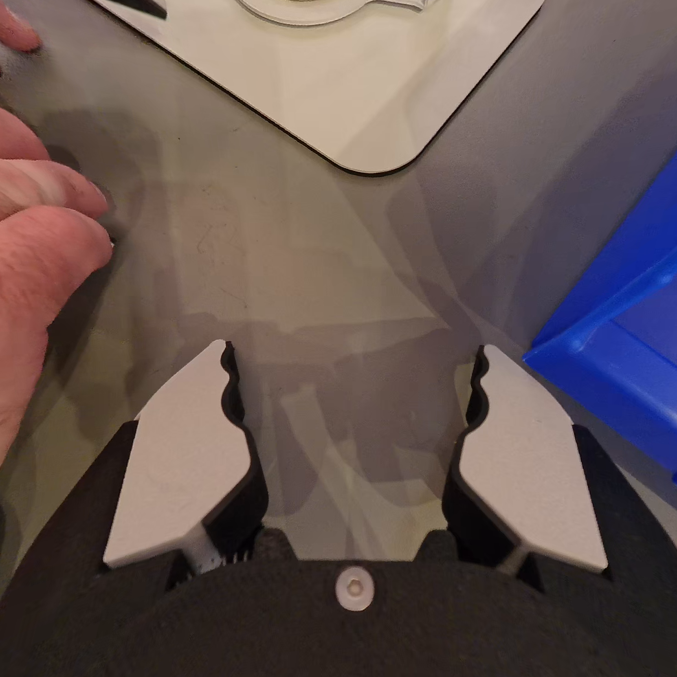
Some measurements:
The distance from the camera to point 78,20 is 19 centimetres.
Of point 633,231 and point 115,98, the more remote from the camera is point 115,98.
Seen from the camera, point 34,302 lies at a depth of 10 centimetres.
